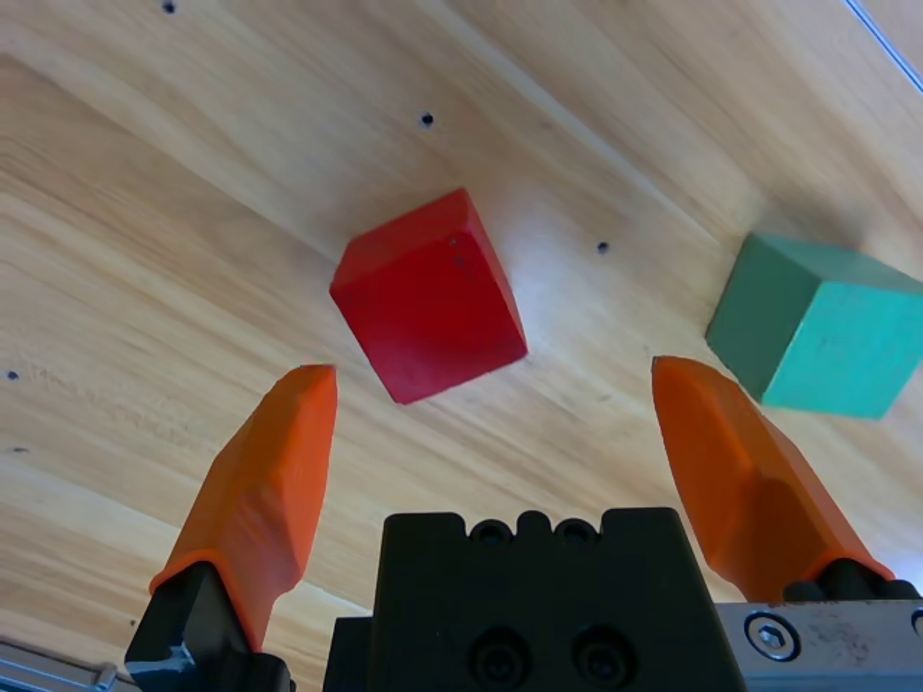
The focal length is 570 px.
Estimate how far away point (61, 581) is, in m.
0.248
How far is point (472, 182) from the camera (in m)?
0.170
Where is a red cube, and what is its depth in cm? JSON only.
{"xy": [421, 291], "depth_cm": 14.2}
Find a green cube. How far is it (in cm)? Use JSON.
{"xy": [815, 327], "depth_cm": 15.2}
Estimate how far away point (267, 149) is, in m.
0.163
